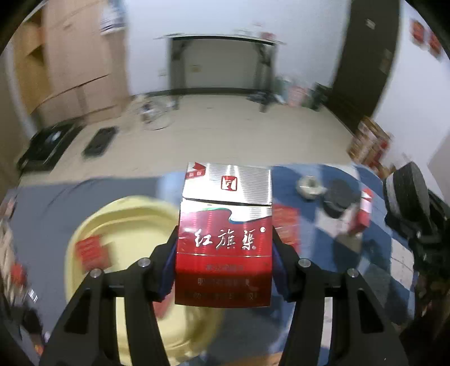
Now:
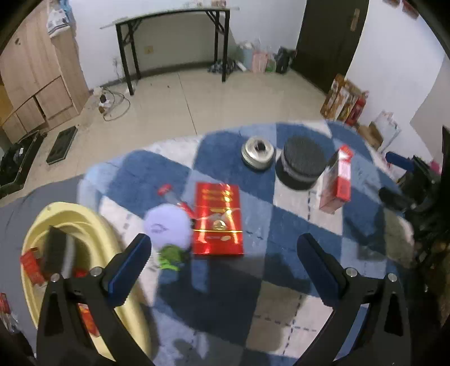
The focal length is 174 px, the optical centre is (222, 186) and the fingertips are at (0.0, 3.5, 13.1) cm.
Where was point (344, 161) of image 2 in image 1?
[365, 199]
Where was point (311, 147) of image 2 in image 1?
[346, 188]
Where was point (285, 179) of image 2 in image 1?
[327, 209]
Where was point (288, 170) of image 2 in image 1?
[331, 204]
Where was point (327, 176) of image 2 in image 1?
[352, 209]
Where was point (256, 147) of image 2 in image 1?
[310, 184]
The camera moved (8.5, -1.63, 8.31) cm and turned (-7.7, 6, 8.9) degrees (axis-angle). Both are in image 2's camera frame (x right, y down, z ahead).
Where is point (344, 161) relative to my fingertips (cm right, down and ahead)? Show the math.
Same point in image 1: (365, 199)
Lens distortion: too large to triangulate
Estimated depth ≈ 21.2 cm
Right of the camera ≈ 18.4 cm
Down from the camera ≈ -3.7 cm
From the fingertips = (right, down, depth) − fingertips = (18.4, -3.7, 21.2) − (0.0, 3.5, 13.1) = (18.4, -7.2, 8.1) cm
Is that point where the fingertips would close? no
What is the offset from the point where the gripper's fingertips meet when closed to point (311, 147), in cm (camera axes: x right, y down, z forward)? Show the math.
Same point in image 1: (346, 188)
Lens distortion: too large to triangulate
Estimated depth ≈ 21.5 cm
Right of the camera ≈ 12.5 cm
Down from the camera ≈ -5.4 cm
From the fingertips = (right, down, depth) − fingertips = (12.5, -5.4, 21.5) − (0.0, 3.5, 13.1) = (12.5, -8.9, 8.4) cm
Is that point where the fingertips would close? no
